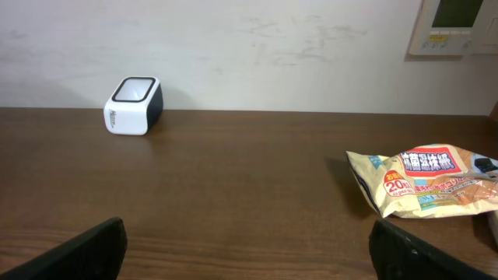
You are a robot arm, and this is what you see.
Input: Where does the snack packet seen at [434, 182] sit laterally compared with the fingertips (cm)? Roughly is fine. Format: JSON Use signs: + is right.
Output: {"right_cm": 25}
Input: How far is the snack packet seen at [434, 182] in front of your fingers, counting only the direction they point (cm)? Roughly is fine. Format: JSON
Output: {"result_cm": 21}
